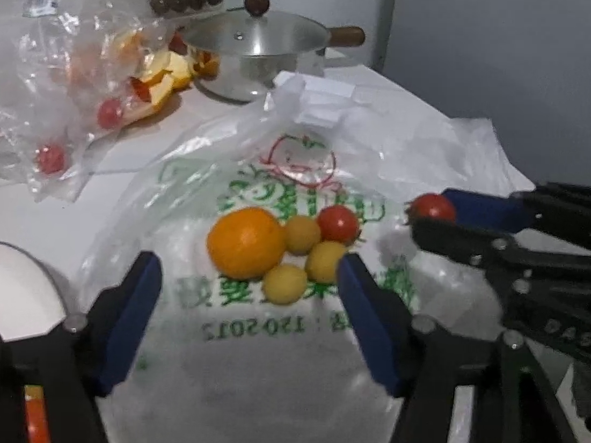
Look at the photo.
If the orange at x=247, y=240 tows the red tomato at x=340, y=225 behind it, which way is the pair heading in the image, right or left?
Left
Suppose the orange at x=247, y=240 is rotated so it points at the red tomato at x=340, y=225. Does it then point left or right in the camera's view?
Right
